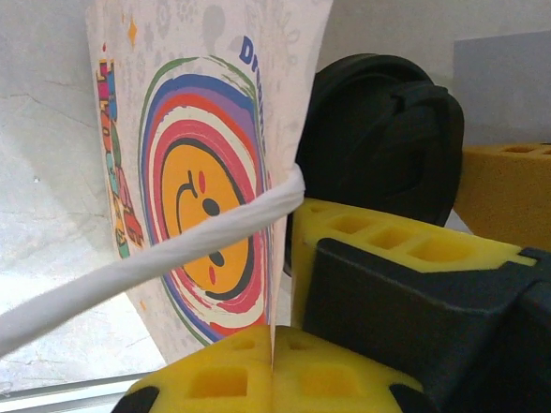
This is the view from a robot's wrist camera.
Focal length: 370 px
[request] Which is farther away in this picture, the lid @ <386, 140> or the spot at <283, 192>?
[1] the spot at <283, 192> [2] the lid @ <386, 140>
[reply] [2] the lid @ <386, 140>
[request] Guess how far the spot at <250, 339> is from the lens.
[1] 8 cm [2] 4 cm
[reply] [1] 8 cm
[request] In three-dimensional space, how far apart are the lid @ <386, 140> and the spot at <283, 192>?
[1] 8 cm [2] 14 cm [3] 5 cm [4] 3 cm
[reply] [3] 5 cm
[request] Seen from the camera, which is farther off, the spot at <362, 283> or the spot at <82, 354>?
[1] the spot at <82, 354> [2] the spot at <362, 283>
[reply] [1] the spot at <82, 354>
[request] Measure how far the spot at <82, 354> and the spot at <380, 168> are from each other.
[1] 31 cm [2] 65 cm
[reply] [1] 31 cm
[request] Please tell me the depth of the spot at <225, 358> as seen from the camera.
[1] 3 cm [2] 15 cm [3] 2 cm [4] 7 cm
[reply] [4] 7 cm
